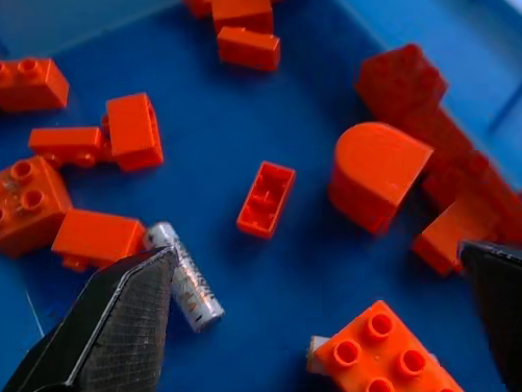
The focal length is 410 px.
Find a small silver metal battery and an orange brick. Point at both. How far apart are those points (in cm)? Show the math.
Small silver metal battery: pixel (195, 298), depth ≈ 15.3 cm
Orange brick: pixel (21, 201), depth ≈ 16.0 cm
Difference in the image plane ≈ 7.9 cm
Depth difference = 16.0 - 15.3 = 0.7 cm
Distance = √(difference in the image plane² + depth difference²) = √(7.9² + 0.7²) = 7.9 cm
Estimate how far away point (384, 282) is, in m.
0.167
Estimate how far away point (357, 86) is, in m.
0.199
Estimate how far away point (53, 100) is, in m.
0.196
